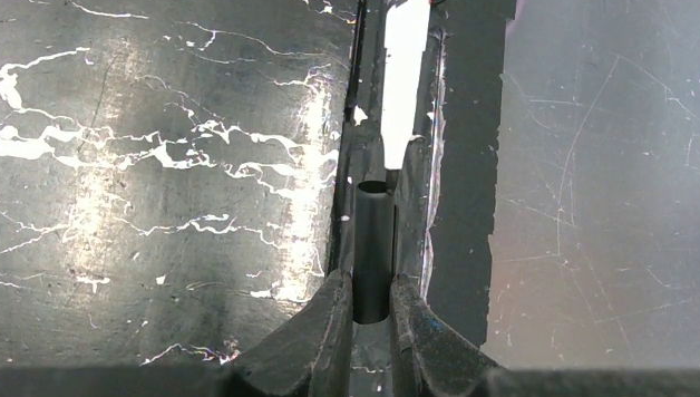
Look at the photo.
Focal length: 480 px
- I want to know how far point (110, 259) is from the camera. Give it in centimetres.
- Its depth is about 27.7 cm.
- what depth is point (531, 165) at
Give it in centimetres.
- Approximately 37.7 cm.
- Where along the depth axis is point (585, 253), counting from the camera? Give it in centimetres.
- Somewhere near 38.3 cm.
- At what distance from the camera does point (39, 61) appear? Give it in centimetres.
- 28.1 cm or so.
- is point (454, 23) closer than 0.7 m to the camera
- yes
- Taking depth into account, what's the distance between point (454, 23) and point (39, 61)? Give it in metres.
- I'd say 0.276 m.
